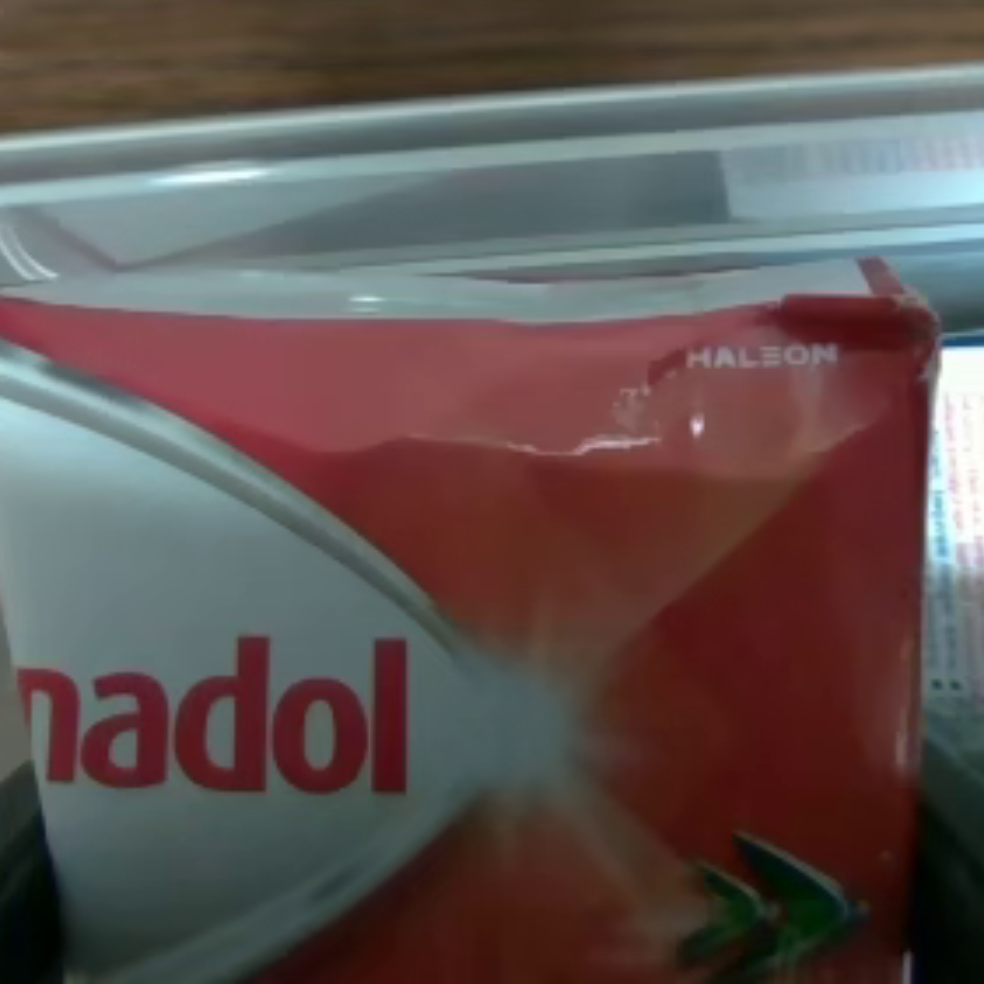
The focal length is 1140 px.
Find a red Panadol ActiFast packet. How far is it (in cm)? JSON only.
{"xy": [456, 544], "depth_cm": 6.7}
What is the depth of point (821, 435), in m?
0.068
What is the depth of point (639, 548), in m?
0.067
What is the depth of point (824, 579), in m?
0.068
